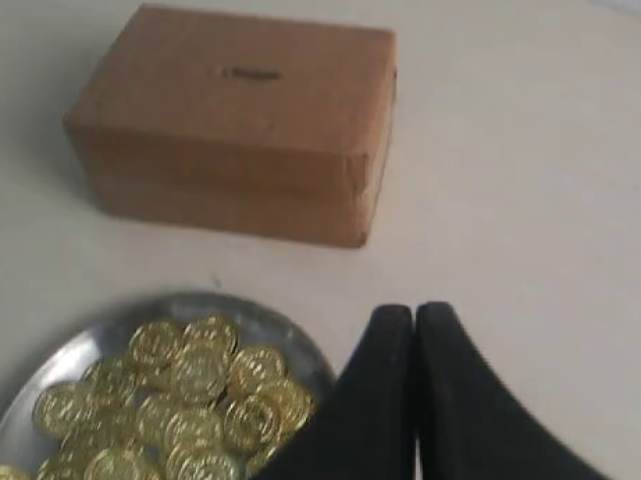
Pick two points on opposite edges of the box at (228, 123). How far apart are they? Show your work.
Actual size ≈ 15.6 cm
Edges: (216, 228), (241, 15)
Size in the image = √((241 − 216)² + (228 − 15)²) = 214 px
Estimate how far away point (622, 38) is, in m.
0.662
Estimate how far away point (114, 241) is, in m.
0.496
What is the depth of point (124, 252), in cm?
49.0
